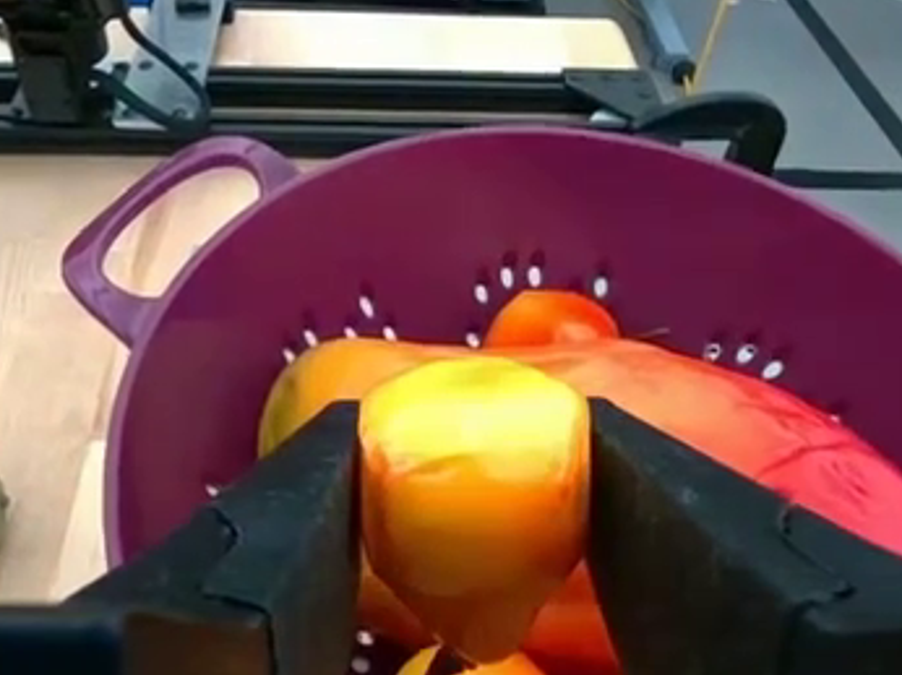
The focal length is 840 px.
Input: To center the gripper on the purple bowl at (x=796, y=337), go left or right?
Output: right
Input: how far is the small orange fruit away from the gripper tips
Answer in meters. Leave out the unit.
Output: 0.022
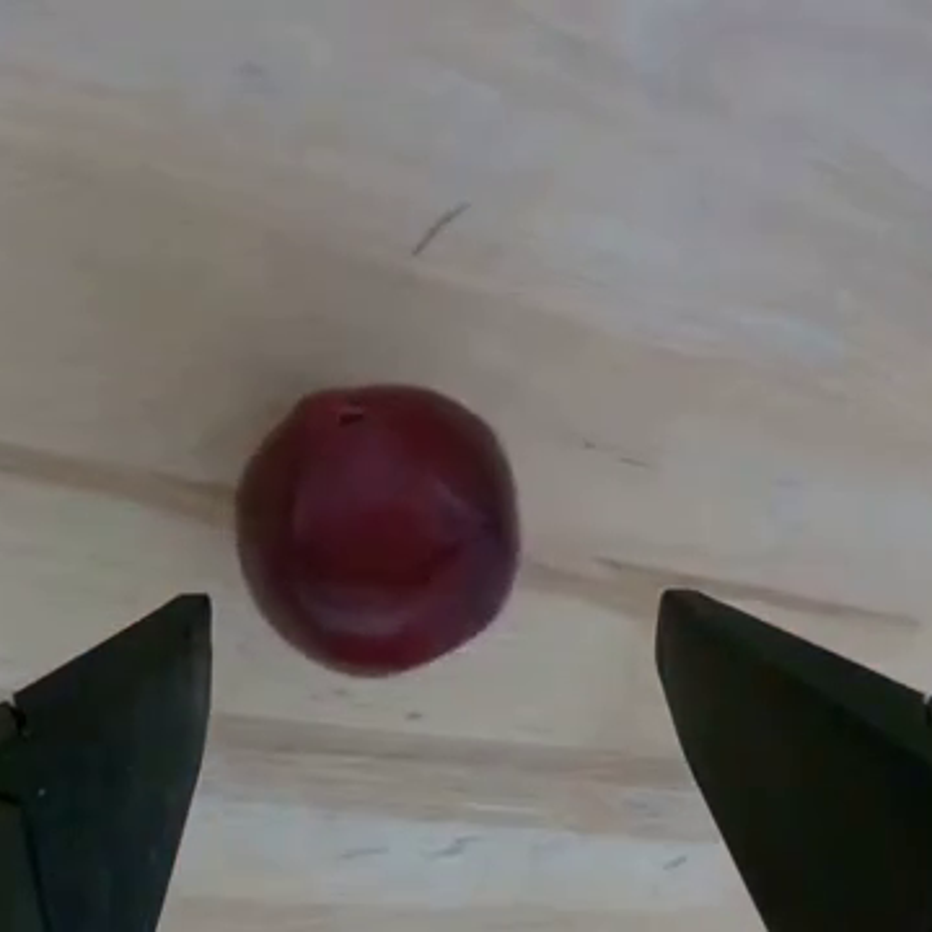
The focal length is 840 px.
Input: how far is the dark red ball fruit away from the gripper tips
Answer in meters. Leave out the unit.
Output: 0.019
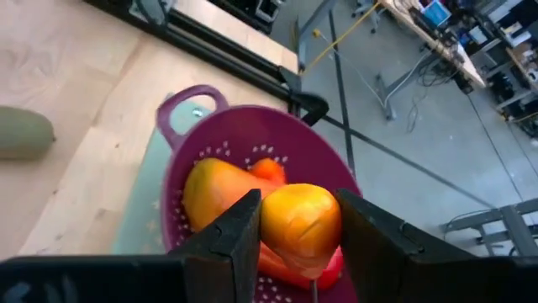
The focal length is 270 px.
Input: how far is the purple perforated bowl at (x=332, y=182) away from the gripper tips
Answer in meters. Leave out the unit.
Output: 0.121
